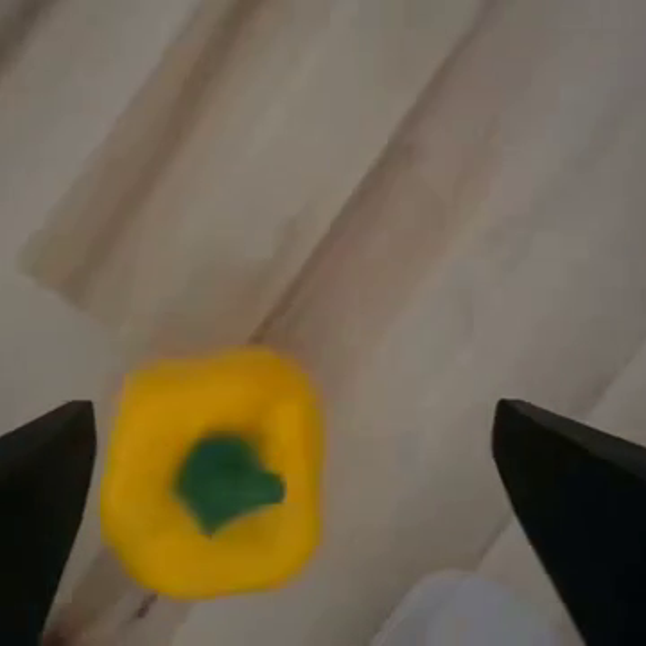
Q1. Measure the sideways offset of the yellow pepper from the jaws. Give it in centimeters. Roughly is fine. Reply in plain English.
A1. Probably 2 centimetres left.

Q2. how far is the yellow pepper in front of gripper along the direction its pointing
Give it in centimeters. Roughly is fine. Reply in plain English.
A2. That'd be 4 centimetres.

